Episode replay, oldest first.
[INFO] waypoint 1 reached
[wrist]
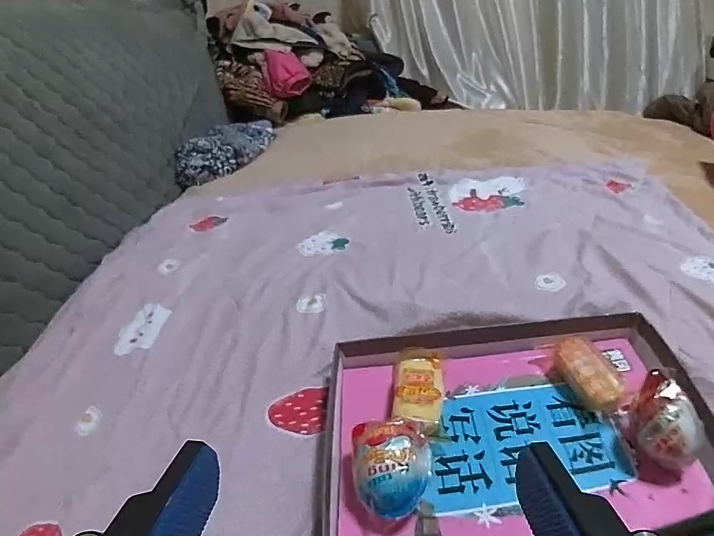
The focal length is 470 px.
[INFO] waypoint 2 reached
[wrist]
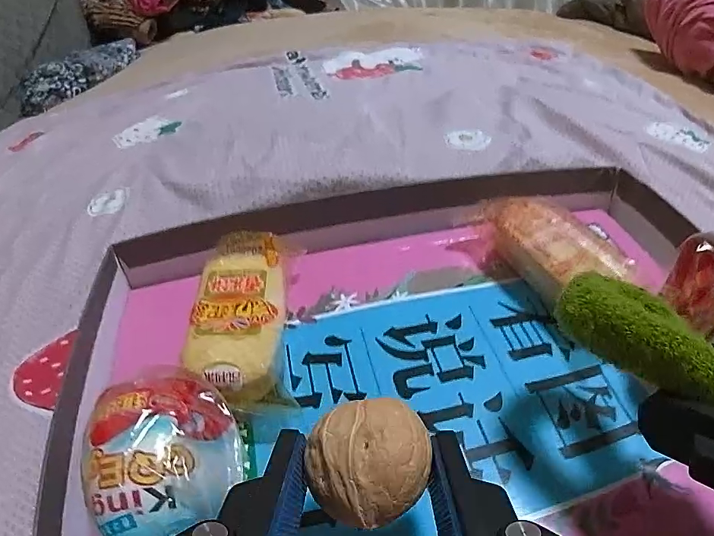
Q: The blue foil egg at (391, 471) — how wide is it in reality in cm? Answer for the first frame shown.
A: 5.3 centimetres
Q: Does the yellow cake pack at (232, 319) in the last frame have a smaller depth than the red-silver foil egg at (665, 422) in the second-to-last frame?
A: Yes
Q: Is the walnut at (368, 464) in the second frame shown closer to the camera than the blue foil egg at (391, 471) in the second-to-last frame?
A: Yes
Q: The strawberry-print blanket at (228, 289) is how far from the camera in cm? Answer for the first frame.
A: 57.4 centimetres
